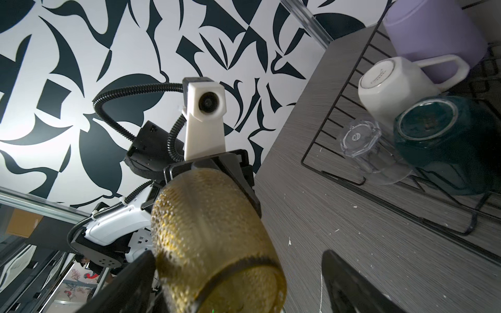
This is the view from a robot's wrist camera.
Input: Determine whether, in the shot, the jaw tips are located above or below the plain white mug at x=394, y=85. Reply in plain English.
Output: In the shot, the jaw tips are below the plain white mug at x=394, y=85.
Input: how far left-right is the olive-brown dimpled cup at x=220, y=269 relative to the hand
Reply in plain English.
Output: Seen from the wrist camera, the olive-brown dimpled cup at x=220, y=269 is offset from the fingertips by 9 millimetres left.
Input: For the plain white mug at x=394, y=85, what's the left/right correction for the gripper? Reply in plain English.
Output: Taken left-right from the claw, the plain white mug at x=394, y=85 is located 207 millimetres right.
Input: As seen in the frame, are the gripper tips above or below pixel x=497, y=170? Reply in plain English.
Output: The gripper tips appear below pixel x=497, y=170 in the frame.
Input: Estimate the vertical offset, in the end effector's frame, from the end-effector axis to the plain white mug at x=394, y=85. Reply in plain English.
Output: Looking through the wrist camera, the vertical separation between the gripper's forward line and the plain white mug at x=394, y=85 is 64 millimetres up.
